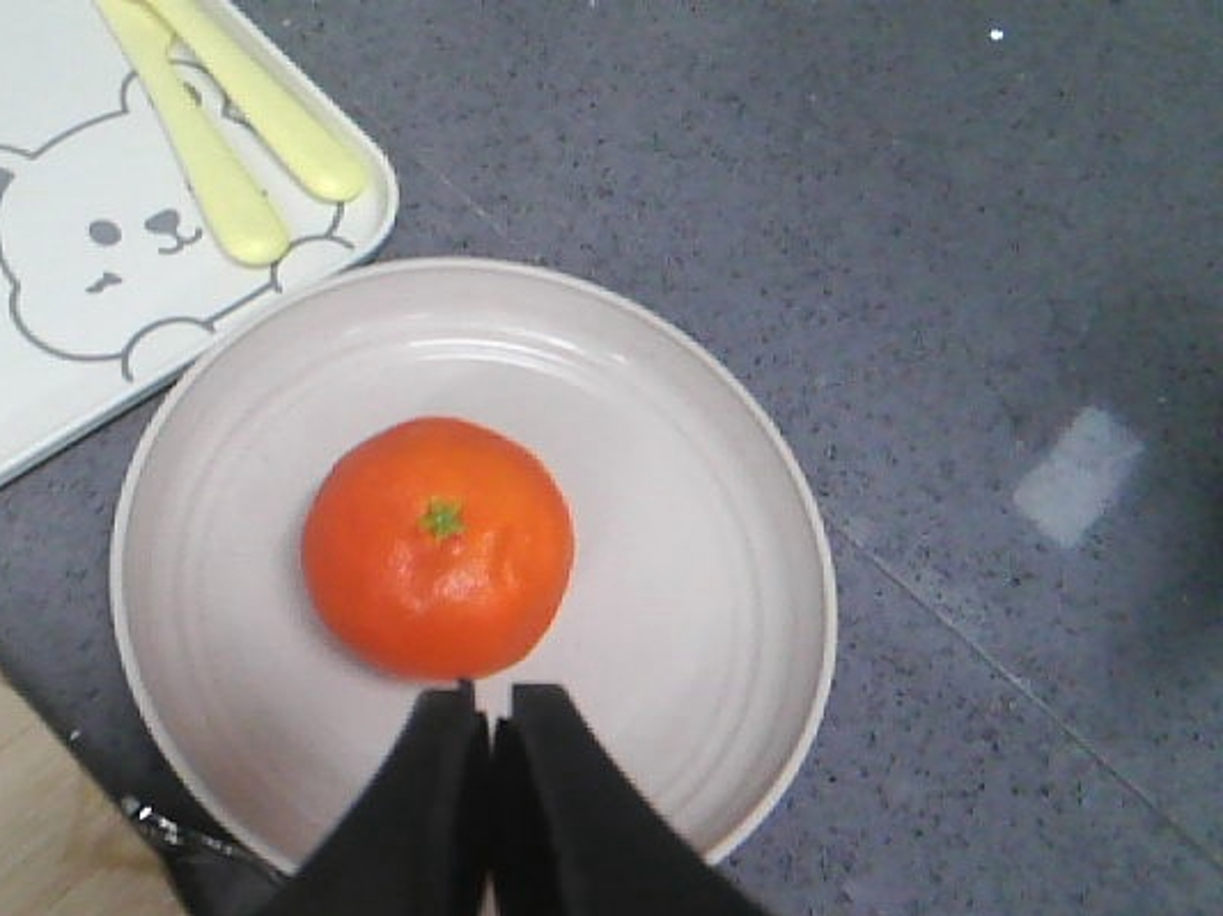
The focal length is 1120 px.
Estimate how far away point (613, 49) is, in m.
0.439
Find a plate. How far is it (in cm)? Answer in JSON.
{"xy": [689, 641], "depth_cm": 33.3}
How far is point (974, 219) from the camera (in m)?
0.432
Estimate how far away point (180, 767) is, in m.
0.269
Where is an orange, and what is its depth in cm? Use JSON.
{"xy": [439, 538], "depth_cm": 27.3}
